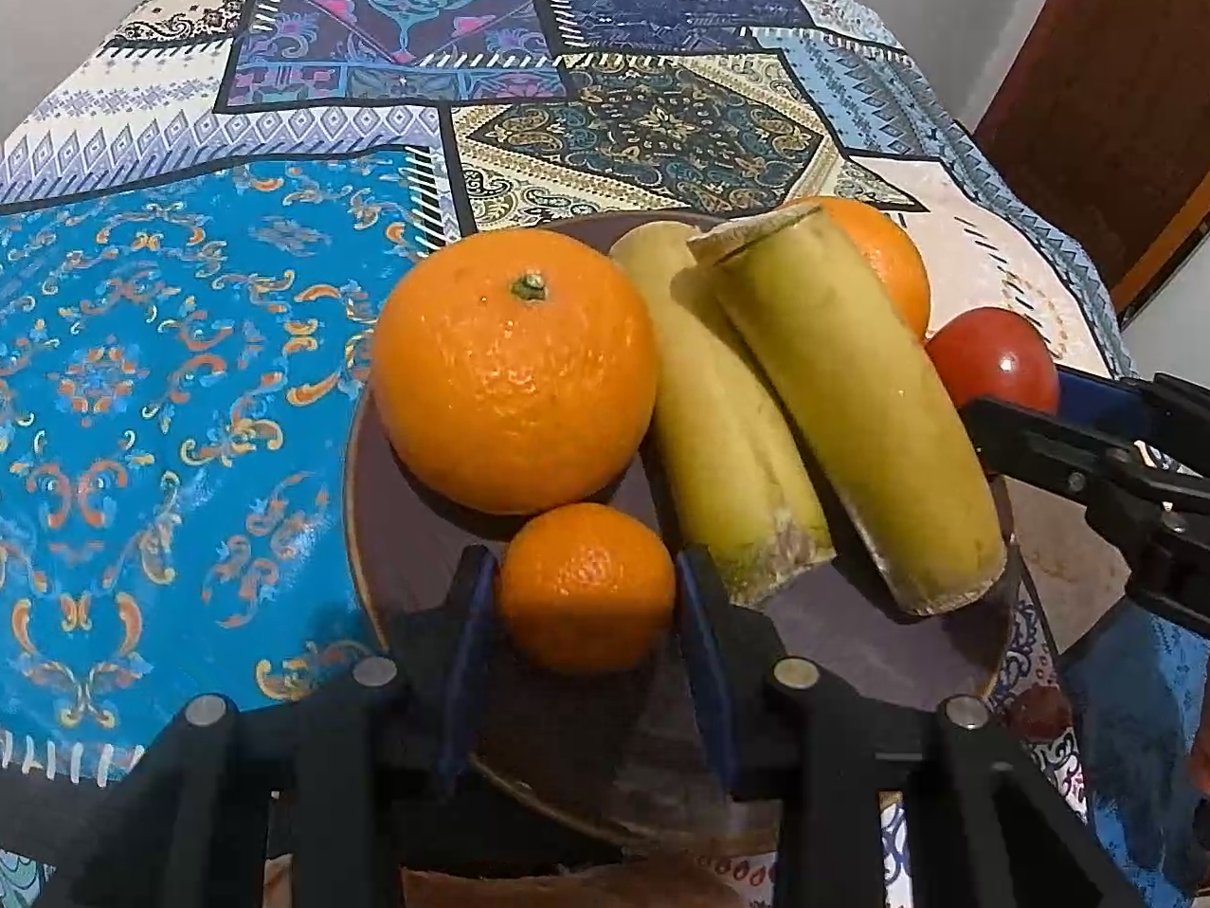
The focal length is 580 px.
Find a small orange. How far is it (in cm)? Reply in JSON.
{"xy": [586, 575], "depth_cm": 10.4}
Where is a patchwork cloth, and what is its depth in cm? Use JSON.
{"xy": [91, 426], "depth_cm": 13.0}
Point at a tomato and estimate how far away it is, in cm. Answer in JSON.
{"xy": [996, 354], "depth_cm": 13.5}
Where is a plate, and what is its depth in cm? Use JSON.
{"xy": [606, 755], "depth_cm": 11.1}
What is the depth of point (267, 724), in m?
0.06
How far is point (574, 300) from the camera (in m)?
0.12
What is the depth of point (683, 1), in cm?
36.0
